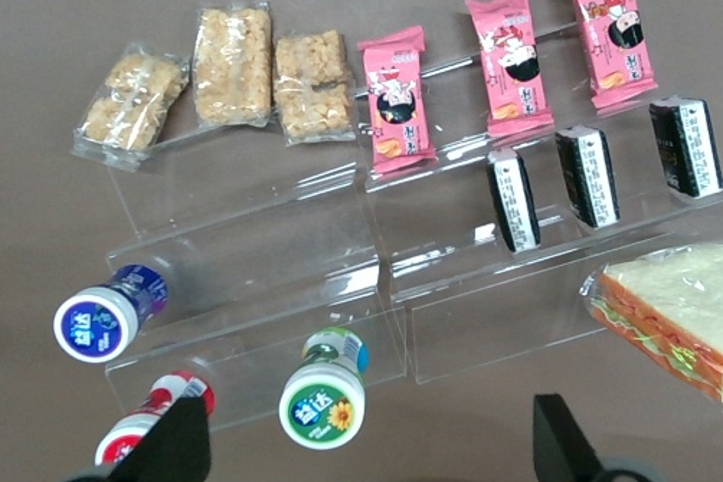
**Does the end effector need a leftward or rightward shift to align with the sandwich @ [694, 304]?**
right

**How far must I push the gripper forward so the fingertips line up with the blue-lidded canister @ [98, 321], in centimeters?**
24.8 cm

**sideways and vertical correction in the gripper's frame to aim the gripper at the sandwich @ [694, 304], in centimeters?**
right 19.7 cm, then down 3.6 cm

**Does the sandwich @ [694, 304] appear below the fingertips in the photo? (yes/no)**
no

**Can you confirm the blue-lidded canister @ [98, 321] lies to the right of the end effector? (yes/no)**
no

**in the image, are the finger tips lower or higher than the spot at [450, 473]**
higher

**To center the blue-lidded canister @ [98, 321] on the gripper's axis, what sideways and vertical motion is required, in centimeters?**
left 22.4 cm, then down 6.2 cm

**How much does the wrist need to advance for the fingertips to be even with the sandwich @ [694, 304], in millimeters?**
210 mm

